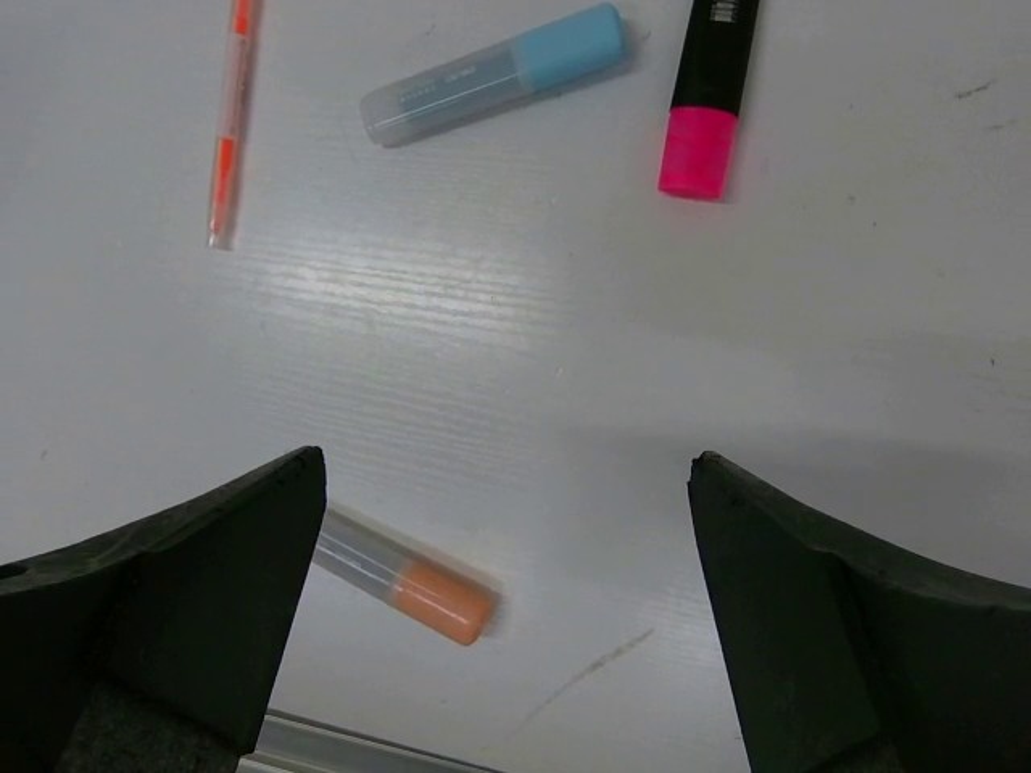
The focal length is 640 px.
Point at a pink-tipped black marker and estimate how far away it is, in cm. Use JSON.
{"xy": [720, 28], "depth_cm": 24.7}
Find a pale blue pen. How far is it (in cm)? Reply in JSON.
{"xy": [582, 44], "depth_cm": 25.5}
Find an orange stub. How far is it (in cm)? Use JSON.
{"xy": [435, 596], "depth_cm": 28.6}
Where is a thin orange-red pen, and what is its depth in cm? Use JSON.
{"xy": [227, 216], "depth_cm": 30.8}
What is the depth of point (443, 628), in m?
0.285
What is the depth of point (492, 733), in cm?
30.3
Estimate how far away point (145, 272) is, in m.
0.319
